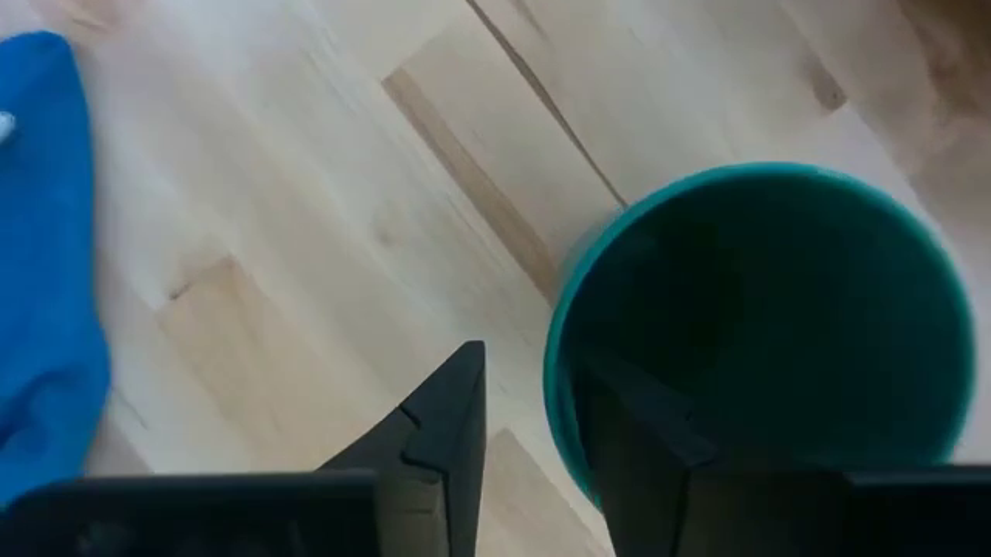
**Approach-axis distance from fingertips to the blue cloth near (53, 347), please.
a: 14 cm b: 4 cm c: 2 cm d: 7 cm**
d: 7 cm

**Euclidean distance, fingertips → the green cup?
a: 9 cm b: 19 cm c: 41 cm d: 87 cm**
a: 9 cm

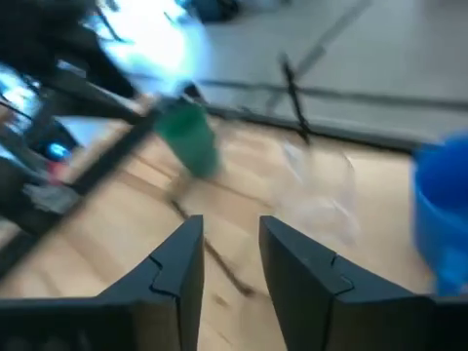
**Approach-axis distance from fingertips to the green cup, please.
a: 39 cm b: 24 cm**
a: 39 cm

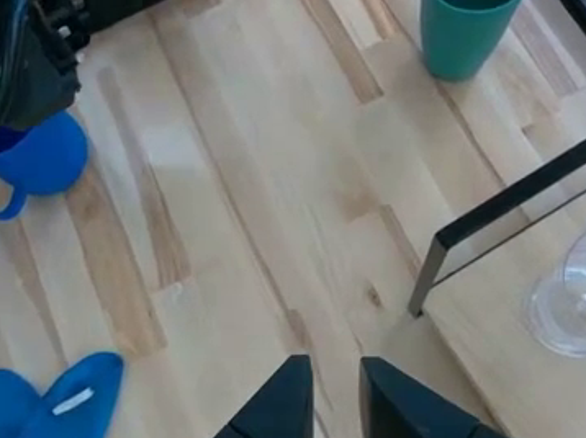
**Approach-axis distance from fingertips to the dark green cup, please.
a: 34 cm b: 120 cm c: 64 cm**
a: 34 cm

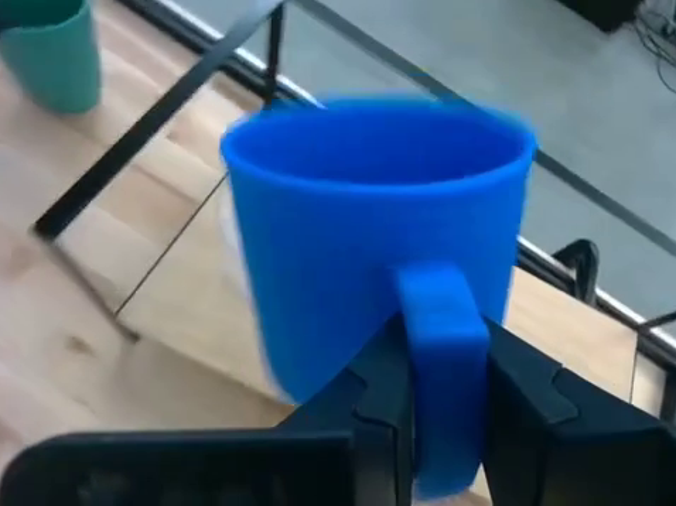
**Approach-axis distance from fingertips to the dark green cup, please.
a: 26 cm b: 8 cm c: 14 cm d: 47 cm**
a: 26 cm

